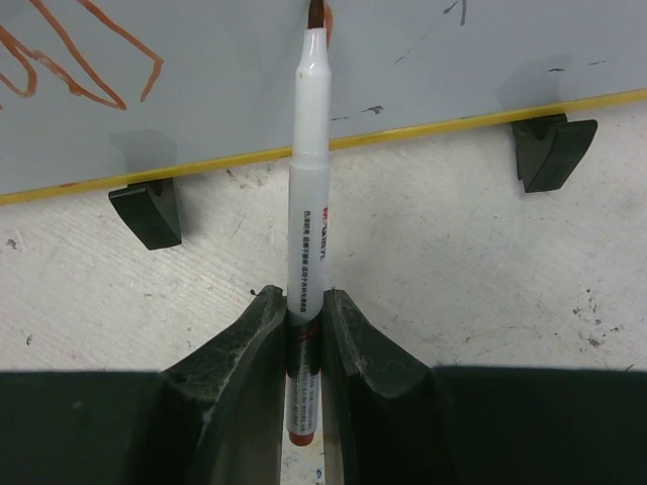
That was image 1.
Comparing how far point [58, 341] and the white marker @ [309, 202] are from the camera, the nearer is the white marker @ [309, 202].
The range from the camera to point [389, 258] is 17.5 centimetres.
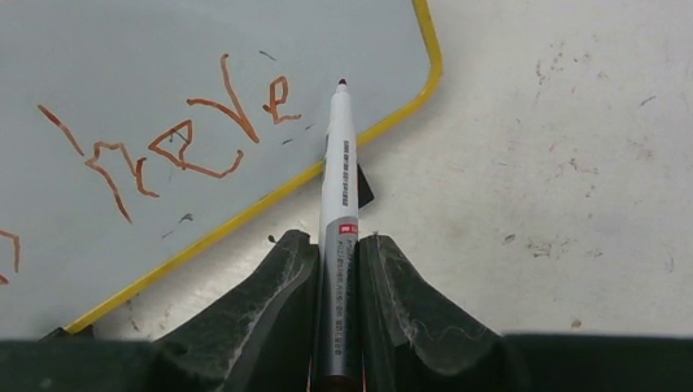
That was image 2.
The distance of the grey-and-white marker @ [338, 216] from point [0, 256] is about 14.3 centimetres.
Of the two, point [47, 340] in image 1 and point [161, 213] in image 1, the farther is point [47, 340] in image 1.
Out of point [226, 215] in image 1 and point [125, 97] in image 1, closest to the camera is point [125, 97] in image 1.
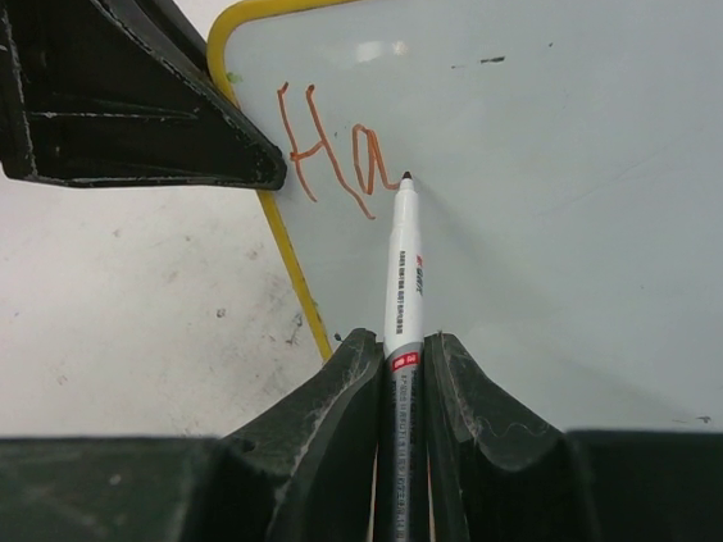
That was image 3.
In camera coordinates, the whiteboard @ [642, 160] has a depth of 17.4 centimetres.
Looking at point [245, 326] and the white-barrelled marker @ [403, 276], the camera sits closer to the white-barrelled marker @ [403, 276].
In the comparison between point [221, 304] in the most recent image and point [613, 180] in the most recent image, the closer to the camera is point [613, 180] in the most recent image.
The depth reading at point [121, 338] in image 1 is 18.1 centimetres.
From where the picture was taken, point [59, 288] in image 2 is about 22.9 centimetres away.
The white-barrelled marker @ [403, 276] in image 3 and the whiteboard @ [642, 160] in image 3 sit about 9.2 centimetres from each other.
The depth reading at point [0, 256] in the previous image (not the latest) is 21.0 centimetres.
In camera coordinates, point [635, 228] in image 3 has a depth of 18.8 centimetres.
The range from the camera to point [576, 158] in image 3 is 18.0 centimetres.
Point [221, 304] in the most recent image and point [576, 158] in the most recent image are 28.0 centimetres apart.
